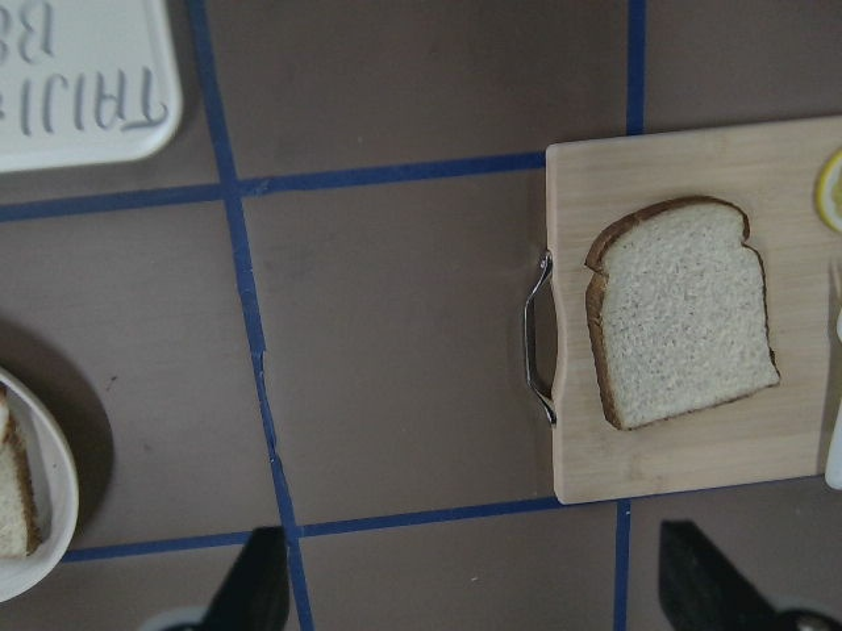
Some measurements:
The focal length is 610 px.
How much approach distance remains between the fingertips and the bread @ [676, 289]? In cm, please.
Roughly 21.9 cm.
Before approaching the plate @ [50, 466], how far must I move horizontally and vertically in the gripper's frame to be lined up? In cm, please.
Move 25.7 cm left and 6.7 cm down.
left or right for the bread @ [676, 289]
Right, that's it.
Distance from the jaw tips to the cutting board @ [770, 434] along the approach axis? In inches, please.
9.7 in.
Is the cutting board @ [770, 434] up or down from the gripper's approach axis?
It's down in the gripper's frame.
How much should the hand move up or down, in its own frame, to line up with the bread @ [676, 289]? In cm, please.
It's 5.0 cm up in the gripper's frame.
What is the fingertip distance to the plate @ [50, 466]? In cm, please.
35.3 cm away.
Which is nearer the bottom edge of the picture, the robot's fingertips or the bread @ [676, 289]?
The robot's fingertips are closer to the bottom edge than the bread @ [676, 289].
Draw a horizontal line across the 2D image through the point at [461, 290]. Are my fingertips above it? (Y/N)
N.
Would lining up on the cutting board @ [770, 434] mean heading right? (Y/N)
Y
